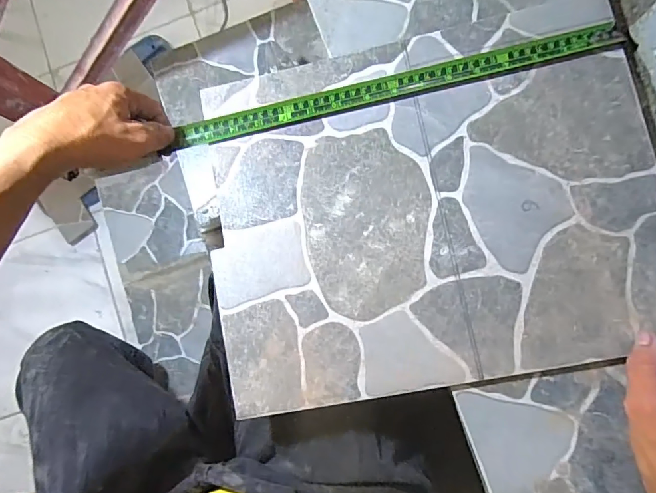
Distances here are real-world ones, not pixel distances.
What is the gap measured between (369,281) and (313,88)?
19.2 cm

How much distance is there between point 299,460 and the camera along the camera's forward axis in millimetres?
431

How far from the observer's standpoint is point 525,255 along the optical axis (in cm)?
38.9

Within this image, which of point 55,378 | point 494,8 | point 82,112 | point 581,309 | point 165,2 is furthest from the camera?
point 165,2

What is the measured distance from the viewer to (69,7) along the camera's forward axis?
1097 mm

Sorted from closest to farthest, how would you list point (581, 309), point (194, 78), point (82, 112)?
point (82, 112), point (581, 309), point (194, 78)

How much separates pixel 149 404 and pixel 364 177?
39.2 centimetres

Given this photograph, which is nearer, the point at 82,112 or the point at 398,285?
the point at 82,112

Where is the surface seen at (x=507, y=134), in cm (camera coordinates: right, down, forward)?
(16.0, -10.0, 39.9)

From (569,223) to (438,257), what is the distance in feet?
0.375

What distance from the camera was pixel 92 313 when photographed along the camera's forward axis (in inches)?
40.62

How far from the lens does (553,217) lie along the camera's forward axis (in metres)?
0.389

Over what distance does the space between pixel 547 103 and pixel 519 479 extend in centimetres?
32.6

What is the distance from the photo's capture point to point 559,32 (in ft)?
1.328

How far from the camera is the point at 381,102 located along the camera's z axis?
41.4 cm

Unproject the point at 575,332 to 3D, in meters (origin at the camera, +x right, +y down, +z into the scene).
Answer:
(0.208, 0.072, 0.379)

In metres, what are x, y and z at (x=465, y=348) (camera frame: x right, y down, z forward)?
(0.119, 0.089, 0.385)

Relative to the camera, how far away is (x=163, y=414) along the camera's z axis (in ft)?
1.792

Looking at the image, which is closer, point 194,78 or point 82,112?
point 82,112

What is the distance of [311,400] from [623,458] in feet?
0.858

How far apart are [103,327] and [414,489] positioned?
860mm

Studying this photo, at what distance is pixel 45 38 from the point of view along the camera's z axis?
1.121 metres

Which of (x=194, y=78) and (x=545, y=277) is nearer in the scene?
(x=545, y=277)
